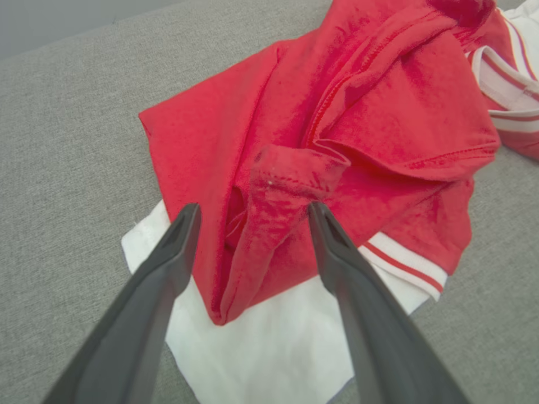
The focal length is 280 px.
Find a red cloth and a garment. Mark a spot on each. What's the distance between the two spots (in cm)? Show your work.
Red cloth: pixel (342, 121), depth: about 15.7 cm
Garment: pixel (270, 358), depth: about 13.7 cm
Gap in the image plane: about 13.2 cm
Depth gap = 15.7 - 13.7 = 2.0 cm
Distance = sqrt(gap in the image plane^2 + depth gap^2) = sqrt(13.2^2 + 2.0^2) = 13.4 cm
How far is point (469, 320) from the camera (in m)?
0.142
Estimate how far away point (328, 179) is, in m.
0.101
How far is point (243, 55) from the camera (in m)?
0.232
